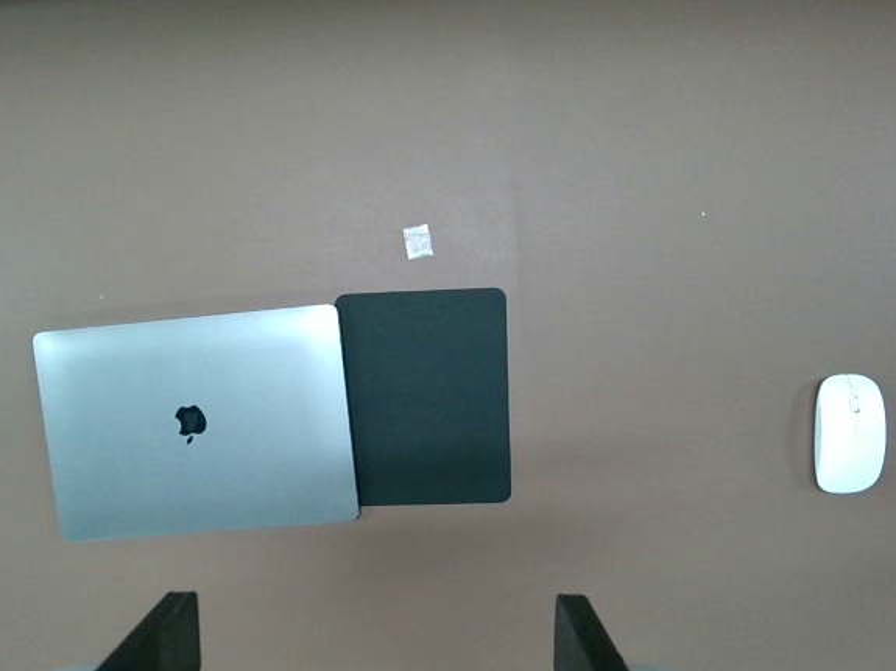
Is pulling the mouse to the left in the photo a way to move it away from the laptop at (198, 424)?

no

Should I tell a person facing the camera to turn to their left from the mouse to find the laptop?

no

